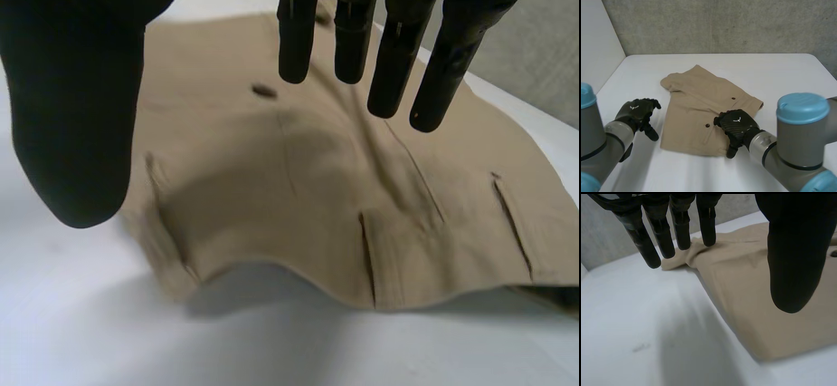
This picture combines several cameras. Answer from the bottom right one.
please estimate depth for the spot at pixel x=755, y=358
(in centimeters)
Roughly 17.7 centimeters
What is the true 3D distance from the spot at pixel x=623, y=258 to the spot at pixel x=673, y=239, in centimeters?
Roughly 23.1 centimeters
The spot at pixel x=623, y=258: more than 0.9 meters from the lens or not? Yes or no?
No
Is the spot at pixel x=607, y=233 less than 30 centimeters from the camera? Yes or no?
No
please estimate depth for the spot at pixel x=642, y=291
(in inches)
Roughly 14.7 inches
